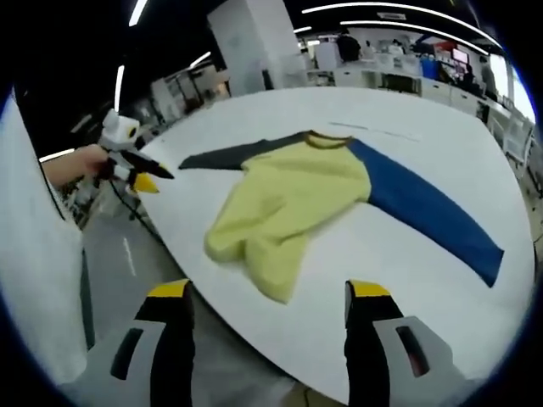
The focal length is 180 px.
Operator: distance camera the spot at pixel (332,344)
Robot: The spot at pixel (332,344) sits about 148 mm away.
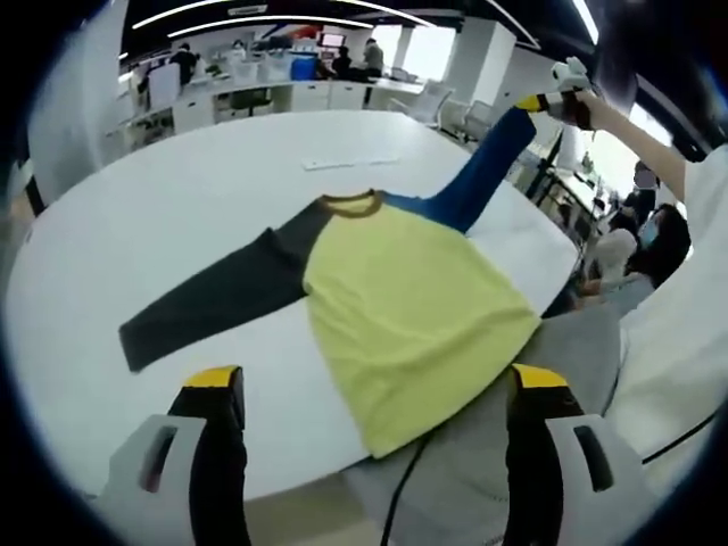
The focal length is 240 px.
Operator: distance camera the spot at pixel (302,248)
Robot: The spot at pixel (302,248) sits about 380 mm away.
